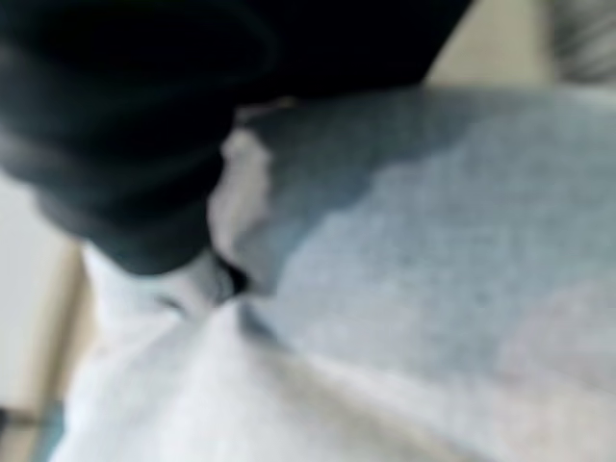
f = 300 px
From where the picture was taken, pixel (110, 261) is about 9 cm away.
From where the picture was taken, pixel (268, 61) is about 6 cm away.
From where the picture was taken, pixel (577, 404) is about 9 cm away.
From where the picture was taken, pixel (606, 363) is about 9 cm away.
